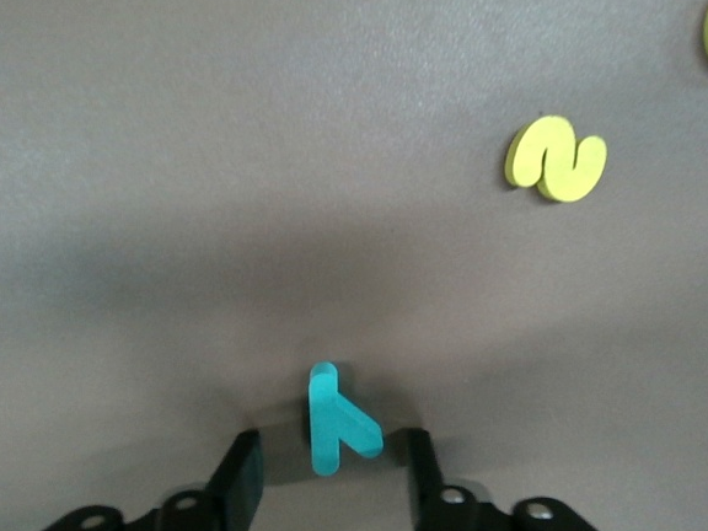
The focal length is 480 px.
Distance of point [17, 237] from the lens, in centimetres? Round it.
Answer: ~14 centimetres
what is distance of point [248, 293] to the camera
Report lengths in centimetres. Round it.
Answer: ~14 centimetres
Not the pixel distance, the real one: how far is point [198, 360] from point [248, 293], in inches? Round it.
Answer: ~1 inch
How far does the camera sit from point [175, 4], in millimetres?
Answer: ~124 millimetres
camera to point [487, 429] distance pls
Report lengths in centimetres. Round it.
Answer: ~15 centimetres
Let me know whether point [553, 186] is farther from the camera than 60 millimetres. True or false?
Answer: True
